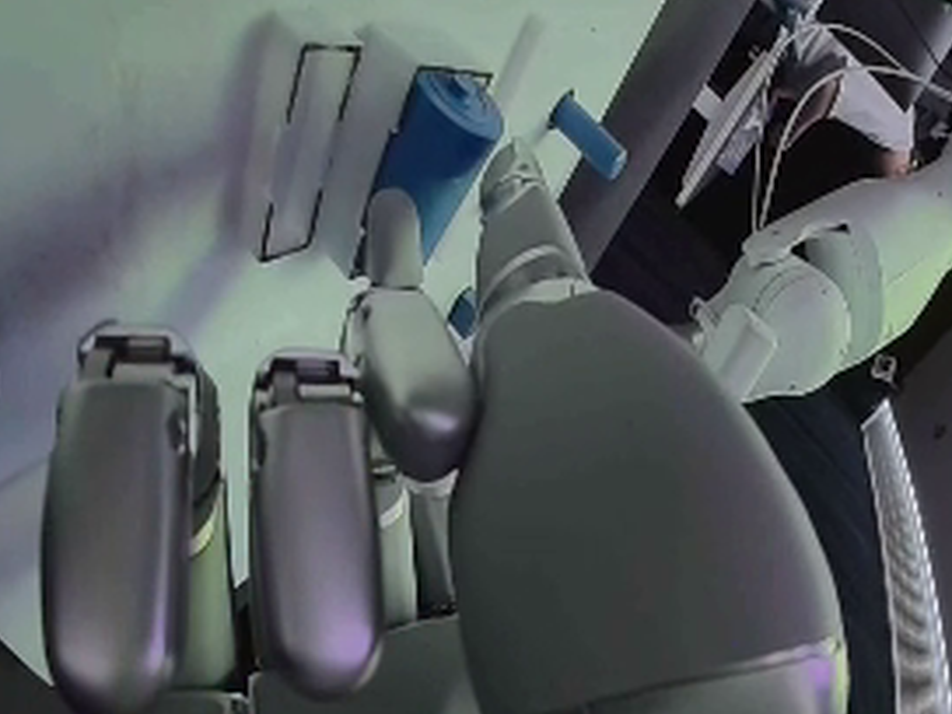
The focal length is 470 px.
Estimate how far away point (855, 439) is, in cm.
215.8
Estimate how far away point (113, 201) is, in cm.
8.7
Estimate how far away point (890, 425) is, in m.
2.075
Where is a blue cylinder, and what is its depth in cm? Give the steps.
Location: (449, 127)
Edge pixels: (395, 135), (471, 179)
Apparent span = sqrt((471 - 395)**2 + (179 - 135)**2) = 88 px
True span ~ 2.4 cm
Distance = focal length * true span / apparent span = 470 * 2.4 / 88 = 12.8 cm
